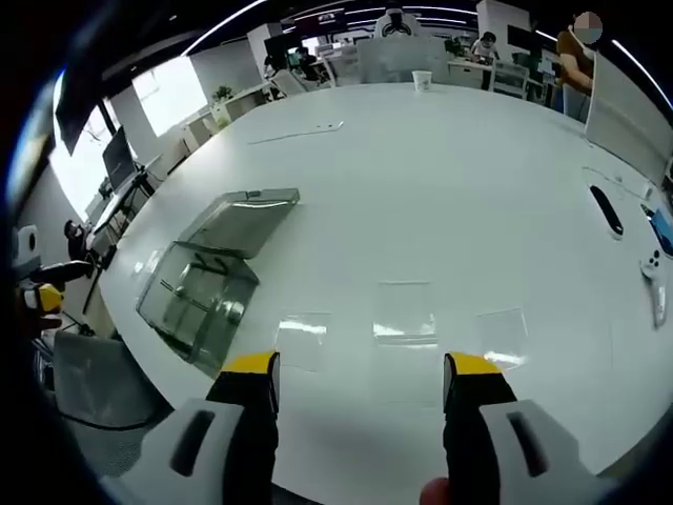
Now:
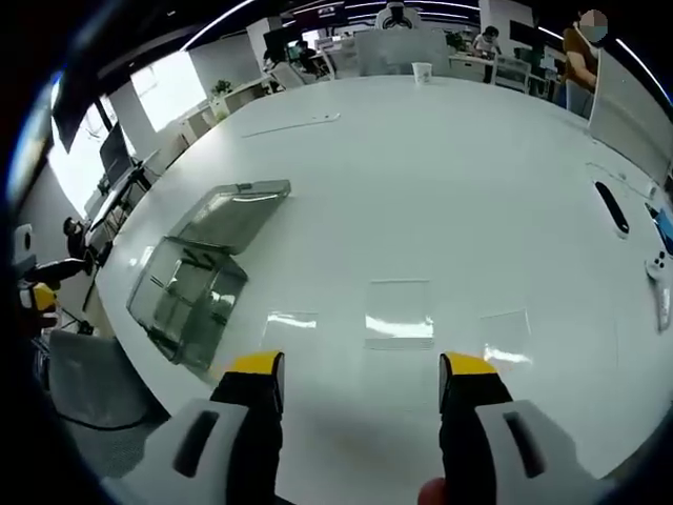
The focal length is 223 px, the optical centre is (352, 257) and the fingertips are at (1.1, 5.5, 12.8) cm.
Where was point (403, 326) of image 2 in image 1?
[407, 325]
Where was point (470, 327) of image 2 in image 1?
[470, 326]
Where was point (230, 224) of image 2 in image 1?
[240, 229]
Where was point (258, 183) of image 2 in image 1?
[266, 191]
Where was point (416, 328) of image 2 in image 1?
[420, 327]
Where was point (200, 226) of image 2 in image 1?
[209, 231]
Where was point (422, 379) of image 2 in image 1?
[426, 377]
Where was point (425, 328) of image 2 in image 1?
[427, 327]
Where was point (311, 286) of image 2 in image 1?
[321, 289]
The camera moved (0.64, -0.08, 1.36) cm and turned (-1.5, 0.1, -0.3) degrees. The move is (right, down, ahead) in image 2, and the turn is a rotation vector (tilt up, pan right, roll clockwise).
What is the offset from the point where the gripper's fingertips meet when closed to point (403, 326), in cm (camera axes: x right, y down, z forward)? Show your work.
Match in image 1: (407, 325)
Lens distortion: small
Without the rotation = (407, 325) rotated by (1.5, -0.1, 0.3) degrees = (406, 319)
Shift in y = 319 − 326 = -7 px, too small to triangulate
Depth by eye ≈ 16.1 cm
Right of the camera ≈ 4.0 cm
Down from the camera ≈ 5.3 cm
Offset = (right, down, depth) − fingertips = (4.0, 5.3, 16.1) − (1.1, 5.5, 12.8) = (2.9, -0.2, 3.3) cm
Between the fingers? no
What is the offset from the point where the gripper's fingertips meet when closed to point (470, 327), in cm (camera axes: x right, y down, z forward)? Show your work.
Match in image 1: (470, 326)
Lens distortion: too large to triangulate
Depth by eye ≈ 14.8 cm
Right of the camera ≈ 9.1 cm
Down from the camera ≈ 5.4 cm
Offset = (right, down, depth) − fingertips = (9.1, 5.4, 14.8) − (1.1, 5.5, 12.8) = (8.0, -0.1, 2.0) cm
Between the fingers? no
